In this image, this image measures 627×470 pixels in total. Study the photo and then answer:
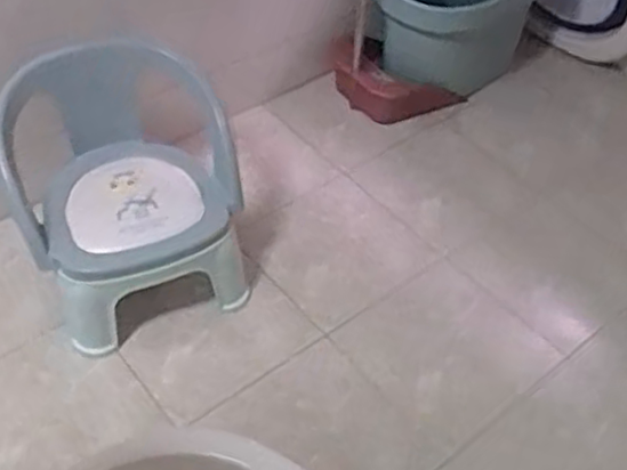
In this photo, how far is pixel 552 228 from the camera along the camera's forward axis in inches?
63.00

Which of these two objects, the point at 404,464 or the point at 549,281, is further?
the point at 549,281

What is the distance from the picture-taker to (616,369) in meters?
1.410

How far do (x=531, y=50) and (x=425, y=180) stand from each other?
0.444 meters

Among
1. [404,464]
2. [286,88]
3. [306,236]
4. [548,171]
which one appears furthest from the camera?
[286,88]

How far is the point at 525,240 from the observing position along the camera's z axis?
1.564 metres

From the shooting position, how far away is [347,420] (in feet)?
4.134

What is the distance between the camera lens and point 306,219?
5.133 ft

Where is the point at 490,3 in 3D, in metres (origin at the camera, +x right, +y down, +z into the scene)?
(0.362, -0.473, 1.566)

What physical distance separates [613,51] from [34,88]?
1347 millimetres

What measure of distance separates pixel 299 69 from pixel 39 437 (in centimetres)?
101.1

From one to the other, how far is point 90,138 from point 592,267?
99.2cm

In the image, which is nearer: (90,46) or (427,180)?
(90,46)

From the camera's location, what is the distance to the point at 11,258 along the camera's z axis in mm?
1417

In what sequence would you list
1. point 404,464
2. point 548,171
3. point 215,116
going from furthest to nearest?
point 548,171 → point 215,116 → point 404,464

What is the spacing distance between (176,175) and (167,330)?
26.8 cm

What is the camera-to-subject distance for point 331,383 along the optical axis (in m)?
1.315

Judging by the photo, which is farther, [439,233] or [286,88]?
[286,88]

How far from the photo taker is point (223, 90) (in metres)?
1.873

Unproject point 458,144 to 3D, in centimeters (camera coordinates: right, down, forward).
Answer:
(32.9, -20.6, 174.5)

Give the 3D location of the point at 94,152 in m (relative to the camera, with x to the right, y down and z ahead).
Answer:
(-0.381, -0.145, 1.367)

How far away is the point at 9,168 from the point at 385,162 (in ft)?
2.497

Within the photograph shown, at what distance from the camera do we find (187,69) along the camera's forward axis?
4.376 ft
